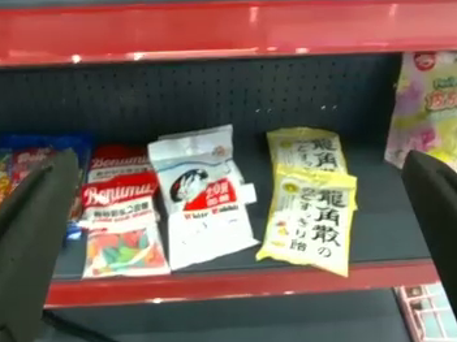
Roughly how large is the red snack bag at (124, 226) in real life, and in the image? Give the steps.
Real span ≈ 16.1 cm
Edge pixels: (123, 176), (126, 275)
Span in the image = √((126 − 123)² + (275 − 176)²) = 99 px
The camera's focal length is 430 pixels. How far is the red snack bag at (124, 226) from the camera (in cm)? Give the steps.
Depth = focal length × real span / span in the image = 430 × 16.1 / 99 = 69.9 cm
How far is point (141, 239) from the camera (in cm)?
65.2
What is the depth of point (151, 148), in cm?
72.1
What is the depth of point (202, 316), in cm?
99.9
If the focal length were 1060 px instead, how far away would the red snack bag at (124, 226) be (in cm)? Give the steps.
Depth = focal length × real span / span in the image = 1060 × 16.1 / 99 = 172.4 cm
